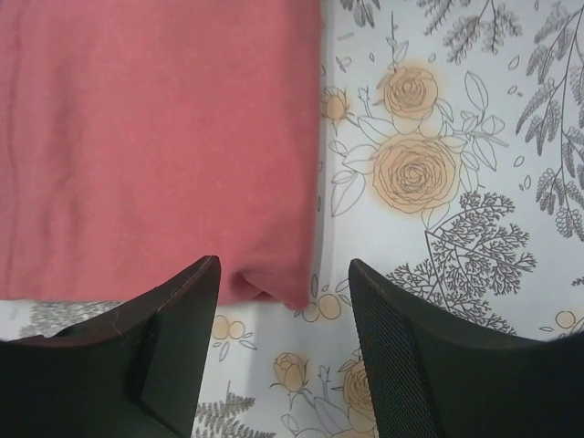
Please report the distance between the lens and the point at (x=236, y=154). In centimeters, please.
18.9 cm
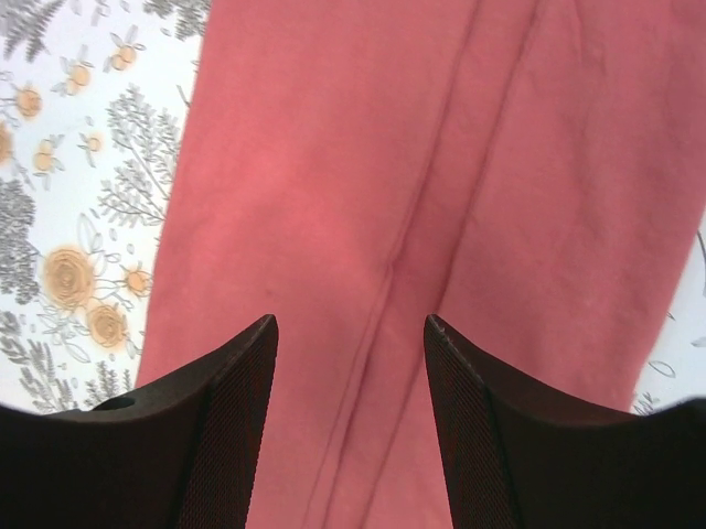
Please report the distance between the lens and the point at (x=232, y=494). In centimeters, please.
9.6 cm
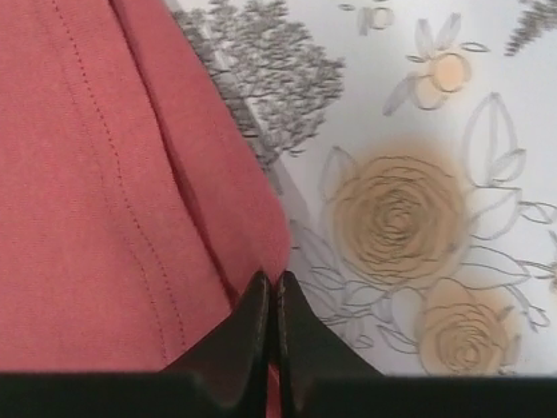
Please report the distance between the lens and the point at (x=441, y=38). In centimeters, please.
14.5 cm
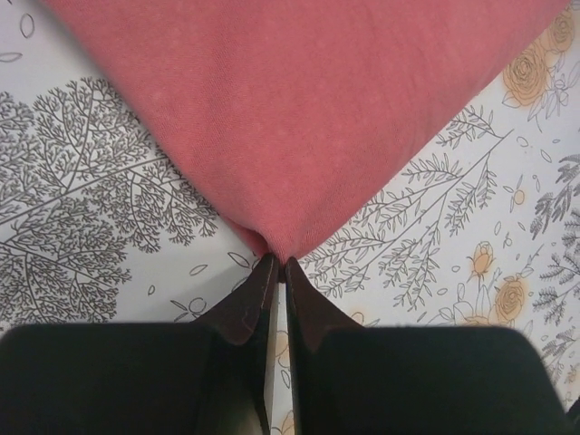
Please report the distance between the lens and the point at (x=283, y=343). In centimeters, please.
16.2 cm
